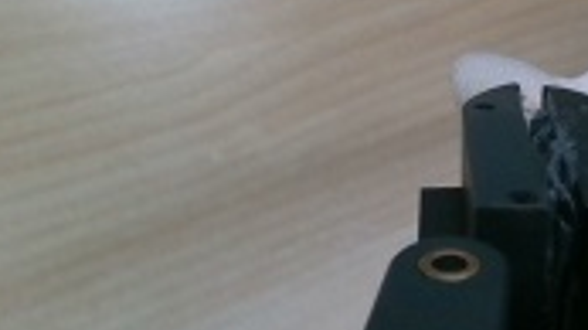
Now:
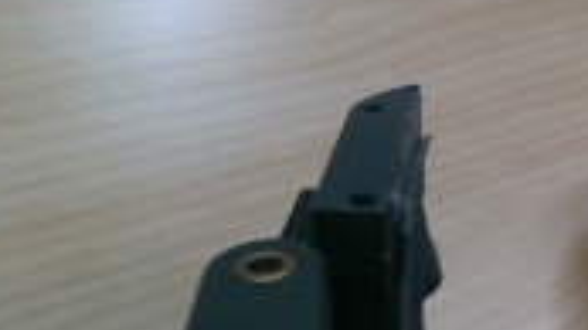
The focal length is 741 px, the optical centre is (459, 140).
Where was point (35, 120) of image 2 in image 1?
out of view
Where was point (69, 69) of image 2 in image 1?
out of view
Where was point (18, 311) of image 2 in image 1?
out of view
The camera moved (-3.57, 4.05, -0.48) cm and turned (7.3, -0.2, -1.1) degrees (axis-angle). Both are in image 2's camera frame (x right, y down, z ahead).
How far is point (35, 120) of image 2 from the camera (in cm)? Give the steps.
In image 1: out of view, so can't triangulate
Estimated depth ≈ 17.0 cm
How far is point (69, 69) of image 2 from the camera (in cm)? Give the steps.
In image 1: out of view, so can't triangulate
Estimated depth ≈ 18.3 cm
